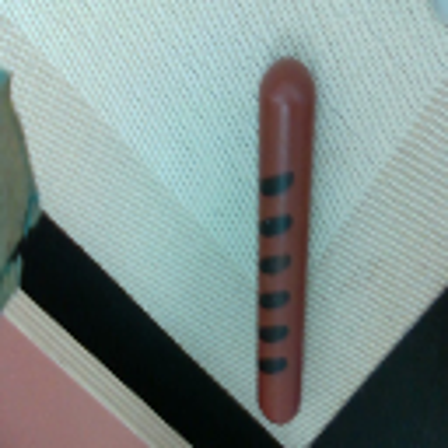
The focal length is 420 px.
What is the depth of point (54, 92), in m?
0.153
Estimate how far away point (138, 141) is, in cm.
15.9
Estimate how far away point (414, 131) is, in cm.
15.7
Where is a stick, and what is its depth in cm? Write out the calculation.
Pixel: (285, 246)
Endpoints: (260, 241), (306, 241)
Span in pixels = 306 − 260 = 46 px
Physical span ≈ 1.6 cm
Depth = focal length × physical span / span in pixels = 420 × 1.6 / 46 = 14.6 cm
